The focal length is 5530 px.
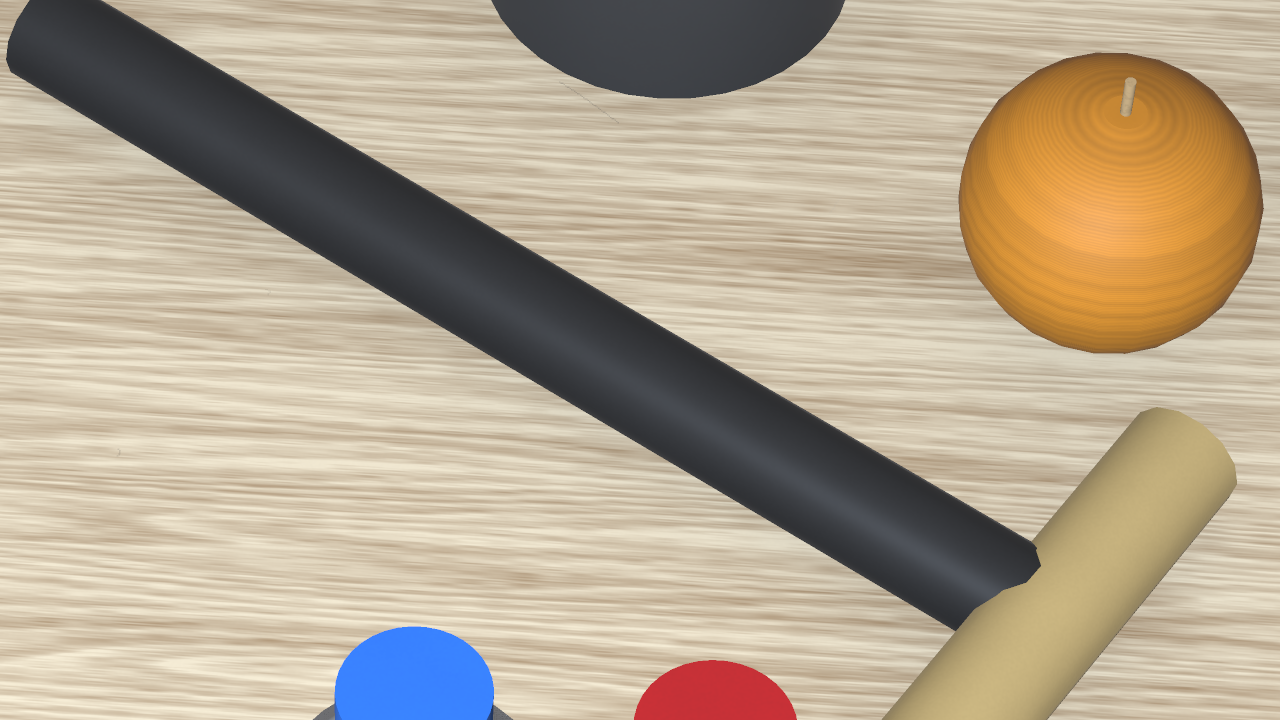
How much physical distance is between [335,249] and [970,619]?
0.562 feet

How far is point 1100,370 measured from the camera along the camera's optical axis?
1240mm

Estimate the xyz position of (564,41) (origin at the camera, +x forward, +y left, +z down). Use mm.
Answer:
(1280, 17, -74)

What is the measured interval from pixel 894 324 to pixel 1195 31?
11.7 cm

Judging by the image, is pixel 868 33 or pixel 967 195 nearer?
pixel 967 195

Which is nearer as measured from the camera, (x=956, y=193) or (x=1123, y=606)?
(x=1123, y=606)

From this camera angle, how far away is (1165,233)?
119.9cm

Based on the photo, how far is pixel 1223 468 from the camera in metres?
1.199

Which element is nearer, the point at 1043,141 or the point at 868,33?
the point at 1043,141

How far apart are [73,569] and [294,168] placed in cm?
10.7

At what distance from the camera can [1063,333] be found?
121.8cm

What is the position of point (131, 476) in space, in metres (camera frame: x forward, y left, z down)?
(1.211, 0.111, 0.026)

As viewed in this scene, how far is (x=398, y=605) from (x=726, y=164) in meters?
0.146

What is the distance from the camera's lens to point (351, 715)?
3.402 feet

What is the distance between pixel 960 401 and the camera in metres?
1.233

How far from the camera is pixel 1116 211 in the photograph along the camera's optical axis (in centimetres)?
119.7

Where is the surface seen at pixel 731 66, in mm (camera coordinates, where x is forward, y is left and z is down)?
(1279, -21, -68)

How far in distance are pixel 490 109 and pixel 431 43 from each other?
0.080ft

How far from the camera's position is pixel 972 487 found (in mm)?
1219

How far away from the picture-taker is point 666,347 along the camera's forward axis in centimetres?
120.7

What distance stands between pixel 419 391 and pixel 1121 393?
157mm
